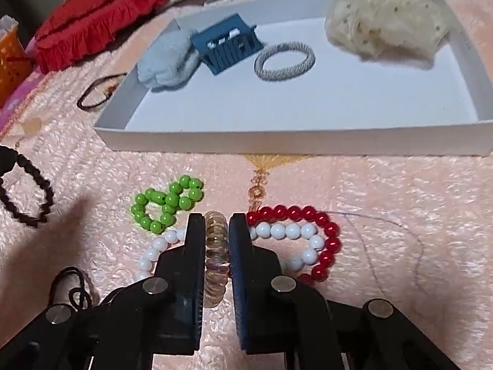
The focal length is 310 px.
(1) A horizontal scan of the image sees the light blue scrunchie located at [166, 68] before the cream scrunchie located at [385, 27]. At which edge, right or left, does the scan finish?
Solution: Right.
(2) From the camera's view, is it untrue that the cream scrunchie located at [385, 27] is not to the right of the light blue scrunchie located at [166, 68]?
Solution: Yes.
